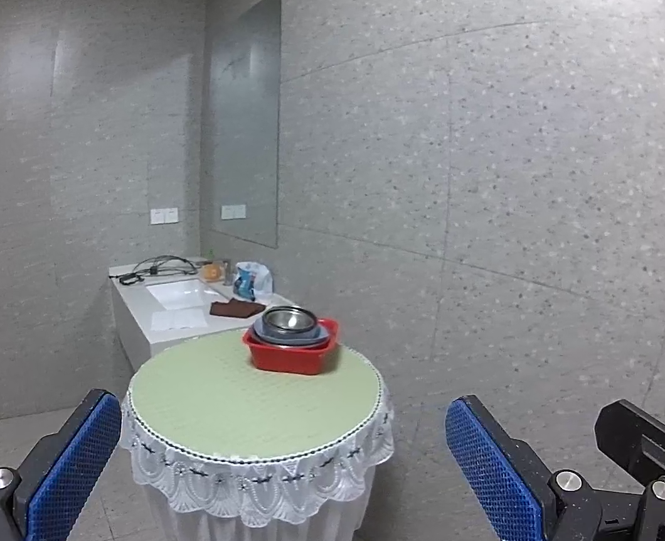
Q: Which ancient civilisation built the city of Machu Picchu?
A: The Inca civilisation
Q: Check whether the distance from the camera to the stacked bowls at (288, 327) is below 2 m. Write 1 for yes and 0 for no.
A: 1
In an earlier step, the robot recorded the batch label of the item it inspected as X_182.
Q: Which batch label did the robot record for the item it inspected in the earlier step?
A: The recorded batch label was X_182.
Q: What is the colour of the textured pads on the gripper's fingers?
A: Blue
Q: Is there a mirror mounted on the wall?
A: Yes, a mirror is mounted on the wall.
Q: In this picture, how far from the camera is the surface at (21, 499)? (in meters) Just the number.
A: 0.05
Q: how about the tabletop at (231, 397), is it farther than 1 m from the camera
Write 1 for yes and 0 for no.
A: 0
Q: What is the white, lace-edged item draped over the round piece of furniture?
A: A tablecloth
